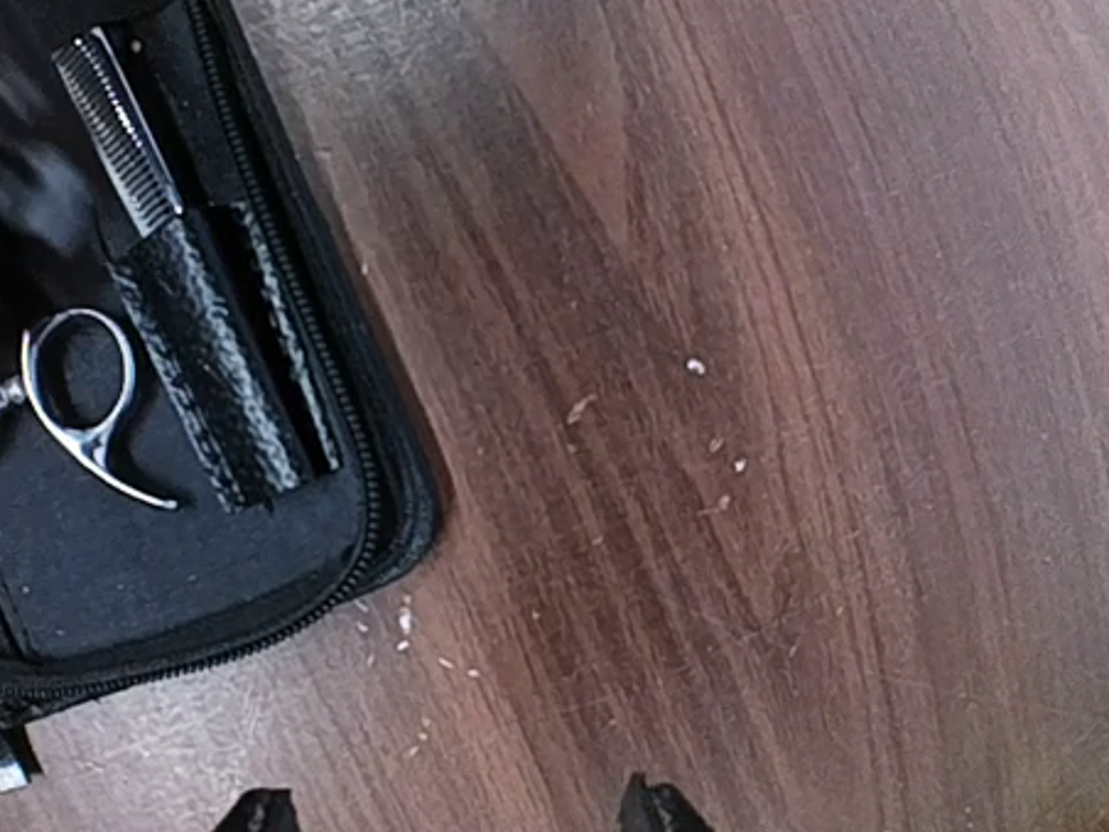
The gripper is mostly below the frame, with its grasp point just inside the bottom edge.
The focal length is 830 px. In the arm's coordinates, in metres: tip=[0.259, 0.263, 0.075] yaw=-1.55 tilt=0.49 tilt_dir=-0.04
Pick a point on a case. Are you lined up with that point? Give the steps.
Case: pixel (141, 536)
Going straight down, the gripper lands at: (449, 685)
Error right in the image ≈ -0.058 m
Error up in the image ≈ 0.031 m
Image right, in the arm's axes = (cos(yaw), sin(yaw)) = (cos(-1.55), sin(-1.55)) = (0.021, -1.000)
Image up, in the arm's axes = (-sin(yaw), cos(yaw)) = (1.000, 0.021)
Move = error right × image right + error up × image up = -0.058 × (0.021, -1.000) + 0.031 × (1.000, 0.021) = (0.030, 0.059) m
Goal = tip + move = (0.259, 0.263) + (0.030, 0.059) = (0.289, 0.322) m
Length of the move = √(0.030² + 0.059²) = 0.066 m
Lined up (within 0.02 m)? 0.066 ≥ 0.02, so no
